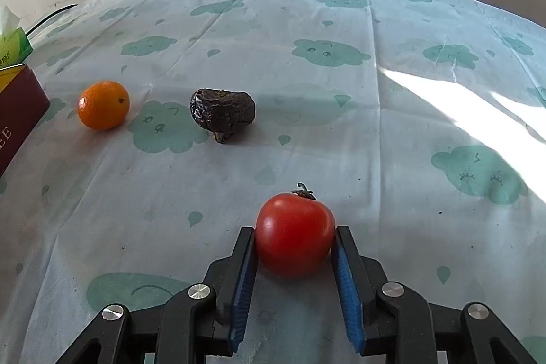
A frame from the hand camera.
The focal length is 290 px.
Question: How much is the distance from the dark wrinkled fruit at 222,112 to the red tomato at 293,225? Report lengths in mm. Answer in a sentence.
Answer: The red tomato at 293,225 lies at a distance from the dark wrinkled fruit at 222,112 of about 79 millimeters.

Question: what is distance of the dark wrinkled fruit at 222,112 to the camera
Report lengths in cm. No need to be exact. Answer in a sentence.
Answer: From where the picture was taken, the dark wrinkled fruit at 222,112 is about 15 centimeters away.

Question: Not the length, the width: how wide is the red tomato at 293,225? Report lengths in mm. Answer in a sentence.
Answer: The true width of the red tomato at 293,225 is 31 millimeters.

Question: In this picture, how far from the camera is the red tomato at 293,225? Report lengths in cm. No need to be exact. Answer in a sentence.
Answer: Along the camera's viewing axis, the red tomato at 293,225 is 10 centimeters out.

